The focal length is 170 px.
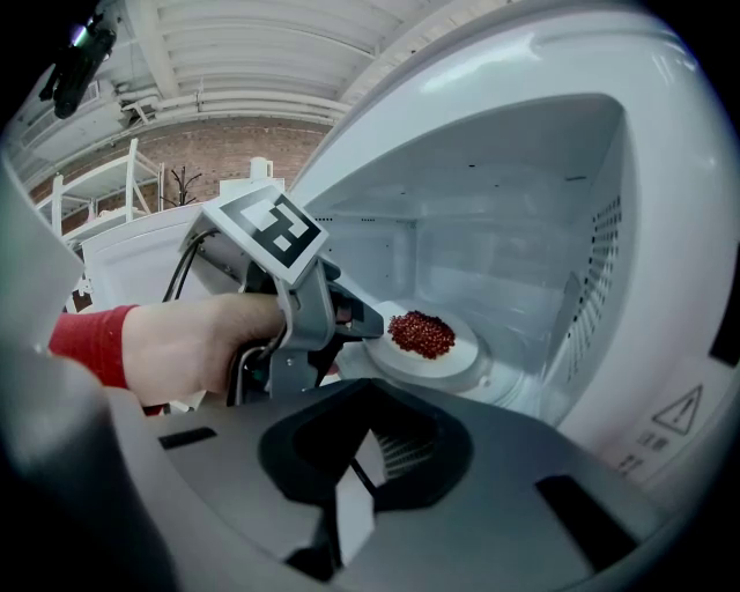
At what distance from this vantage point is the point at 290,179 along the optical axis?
60.69 inches

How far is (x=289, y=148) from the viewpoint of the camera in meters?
1.426

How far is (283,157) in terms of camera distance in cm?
143.0

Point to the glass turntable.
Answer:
(516, 379)

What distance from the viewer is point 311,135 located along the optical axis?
1488 mm

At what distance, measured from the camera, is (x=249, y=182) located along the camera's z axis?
3.141ft

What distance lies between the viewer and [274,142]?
1.328 meters

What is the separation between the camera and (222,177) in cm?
117.7

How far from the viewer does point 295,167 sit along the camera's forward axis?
4.989ft
